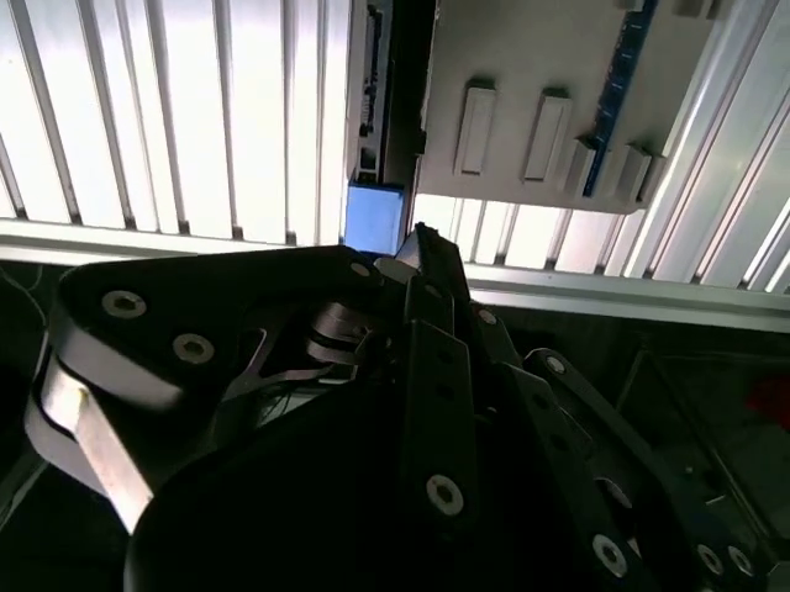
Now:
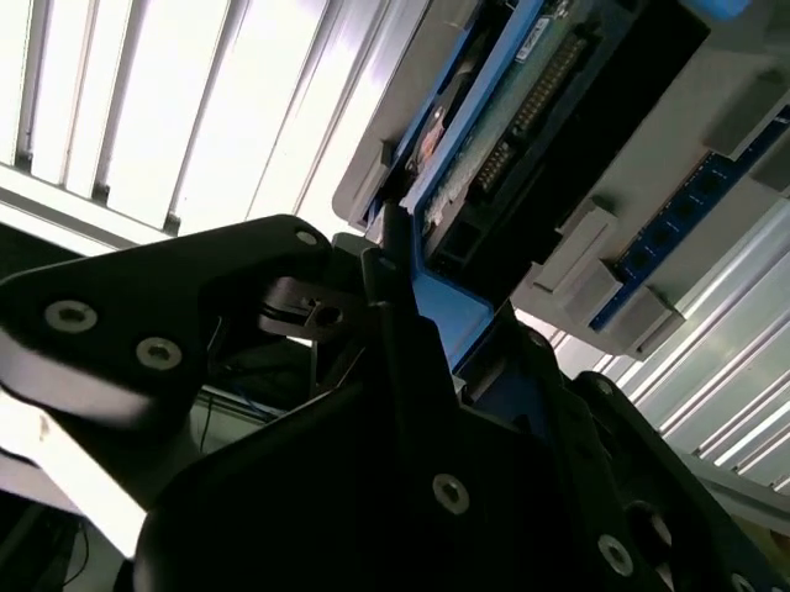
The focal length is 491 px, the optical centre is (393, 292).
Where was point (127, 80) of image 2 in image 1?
[173, 139]
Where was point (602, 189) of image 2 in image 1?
[550, 81]
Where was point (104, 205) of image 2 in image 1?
[189, 235]
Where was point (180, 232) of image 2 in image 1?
[246, 235]
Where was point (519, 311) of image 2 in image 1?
[522, 207]
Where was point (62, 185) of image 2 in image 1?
[158, 230]
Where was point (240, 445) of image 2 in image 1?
on the gripper
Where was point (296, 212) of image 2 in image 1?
[321, 190]
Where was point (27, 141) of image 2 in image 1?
[127, 208]
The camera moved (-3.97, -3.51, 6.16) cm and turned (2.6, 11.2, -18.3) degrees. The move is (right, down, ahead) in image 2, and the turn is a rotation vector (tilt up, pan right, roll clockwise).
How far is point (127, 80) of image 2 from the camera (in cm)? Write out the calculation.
In image 1: (173, 139)
Lens distortion: small
Without the rotation = (173, 139) rotated by (-2.6, -11.2, 18.3) degrees = (116, 66)
Parallax in y = 66 - 80 = -14 px
Pixels from centre = 66 - 292 = -226 px
Depth = (focal length * move down - pixels from centre * move ahead) / parallax = (491 * (-3.51) - (-226) * 6.16) / (-14) = (-1723.41 - (-1392.16)) / (-14) = -331.25 / (-14) = 23.7 cm
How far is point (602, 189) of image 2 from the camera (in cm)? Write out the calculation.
In image 1: (550, 81)
Lens distortion: small
Without the rotation = (550, 81) rotated by (-2.6, -11.2, 18.3) degrees = (499, 158)
Parallax in x = 499 - 602 = -103 px
Pixels from centre = 499 - 393 = 106 px
Depth = (focal length * move right - pixels from centre * move ahead) / parallax = (491 * (-3.97) - 106 * 6.16) / (-103) = (-1949.27 - 652.96) / (-103) = -2602.23 / (-103) = 25.3 cm
